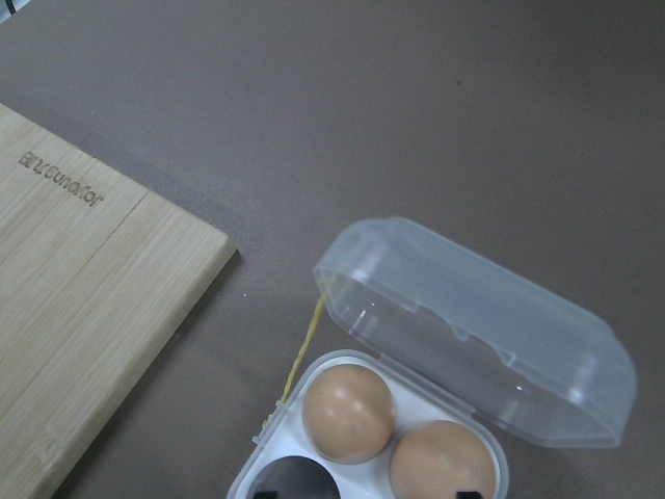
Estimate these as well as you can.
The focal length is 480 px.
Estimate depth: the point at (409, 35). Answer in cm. Its depth is about 36.3 cm.
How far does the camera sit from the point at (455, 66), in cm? 34.8 cm, roughly.
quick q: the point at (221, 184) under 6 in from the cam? No
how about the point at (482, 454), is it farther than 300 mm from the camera No
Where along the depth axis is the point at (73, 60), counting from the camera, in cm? The camera is 37.3 cm from the point at (73, 60).
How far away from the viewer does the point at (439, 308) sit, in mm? 132 mm or so.
